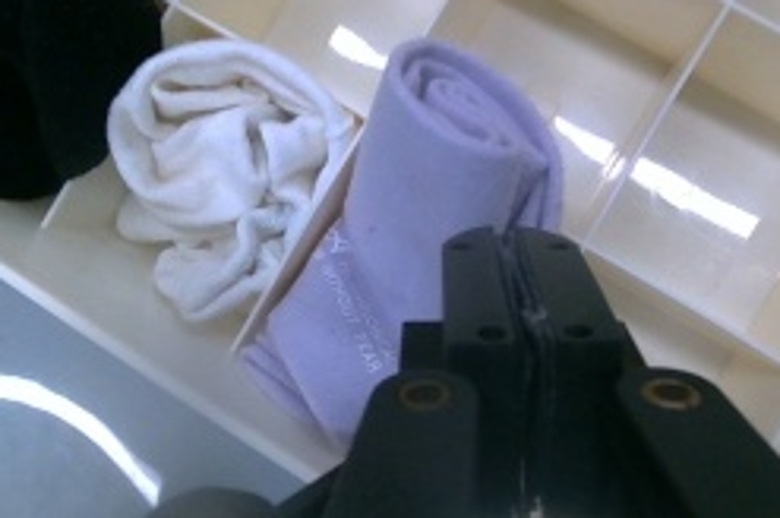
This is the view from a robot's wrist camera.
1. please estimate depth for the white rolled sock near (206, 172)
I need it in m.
Approx. 0.169 m.
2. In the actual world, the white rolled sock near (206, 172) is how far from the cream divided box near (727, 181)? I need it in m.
Approx. 0.143 m.
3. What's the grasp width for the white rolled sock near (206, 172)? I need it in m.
Approx. 0.050 m.
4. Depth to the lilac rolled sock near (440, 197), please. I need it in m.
Approx. 0.119 m.
